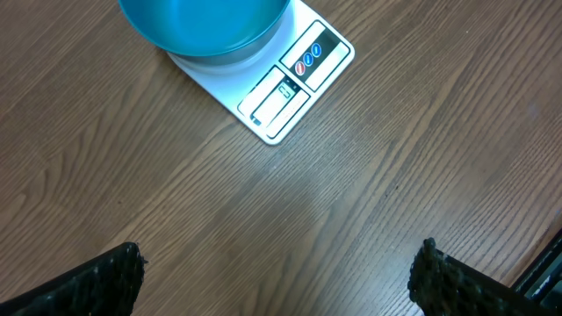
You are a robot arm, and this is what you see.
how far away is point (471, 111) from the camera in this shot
Point (471, 111) is at a depth of 33.6 cm.
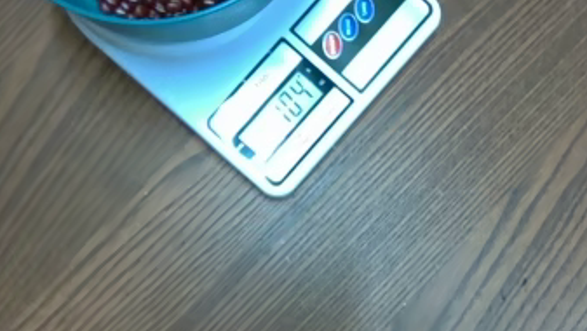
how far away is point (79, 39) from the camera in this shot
Point (79, 39) is at a depth of 36.2 cm.
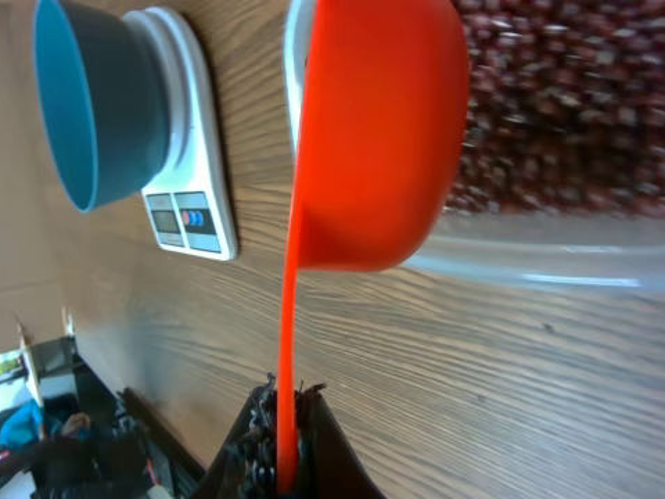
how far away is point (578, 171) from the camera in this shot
Point (578, 171) is at a depth of 15.2 cm.
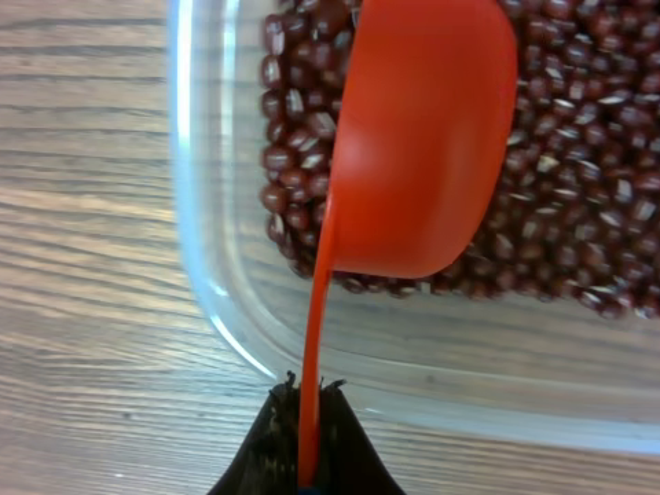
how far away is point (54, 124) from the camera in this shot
Point (54, 124) is at a depth of 15.5 cm.
